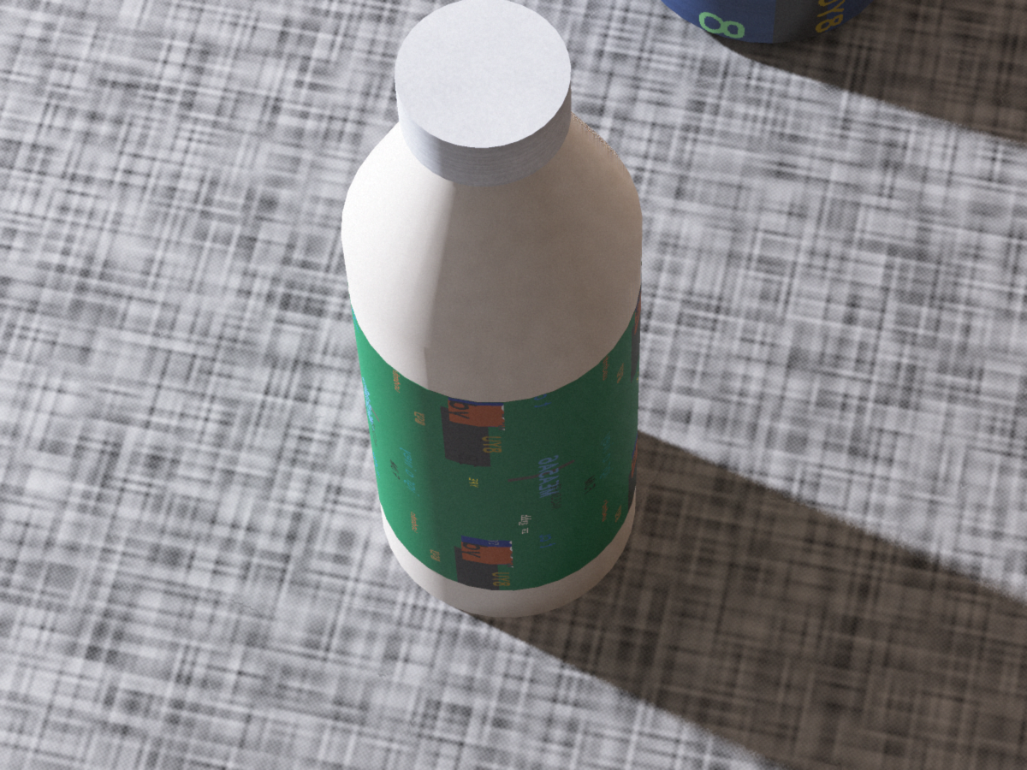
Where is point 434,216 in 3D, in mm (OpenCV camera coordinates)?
(-14, -30, 558)

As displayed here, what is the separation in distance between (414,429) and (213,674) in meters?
0.096

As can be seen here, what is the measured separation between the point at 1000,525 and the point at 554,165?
0.181 meters

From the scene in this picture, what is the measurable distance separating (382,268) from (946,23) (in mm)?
225

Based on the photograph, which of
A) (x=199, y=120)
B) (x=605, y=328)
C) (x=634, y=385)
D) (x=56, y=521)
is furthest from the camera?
(x=199, y=120)

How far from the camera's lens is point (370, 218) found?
0.574 m

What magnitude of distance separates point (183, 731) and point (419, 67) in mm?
191

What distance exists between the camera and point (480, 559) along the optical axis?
656 mm

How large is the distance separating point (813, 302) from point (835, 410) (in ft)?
0.090

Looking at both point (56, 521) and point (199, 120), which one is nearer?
point (56, 521)

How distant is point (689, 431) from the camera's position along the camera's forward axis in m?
0.702

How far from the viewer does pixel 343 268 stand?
723 mm

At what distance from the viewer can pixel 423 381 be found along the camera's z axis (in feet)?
1.935

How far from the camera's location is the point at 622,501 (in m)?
0.665

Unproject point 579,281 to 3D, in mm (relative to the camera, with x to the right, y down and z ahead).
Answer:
(12, -19, 571)

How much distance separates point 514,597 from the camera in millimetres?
673

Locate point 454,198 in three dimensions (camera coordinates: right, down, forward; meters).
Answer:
(-0.010, -0.032, 0.553)

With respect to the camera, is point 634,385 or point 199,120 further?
point 199,120

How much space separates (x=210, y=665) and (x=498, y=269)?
0.156 m

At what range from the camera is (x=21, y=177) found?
0.736 meters

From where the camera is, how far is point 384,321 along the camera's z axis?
57.9cm

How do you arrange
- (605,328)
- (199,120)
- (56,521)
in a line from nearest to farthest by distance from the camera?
(605,328), (56,521), (199,120)

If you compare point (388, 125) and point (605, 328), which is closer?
point (605, 328)
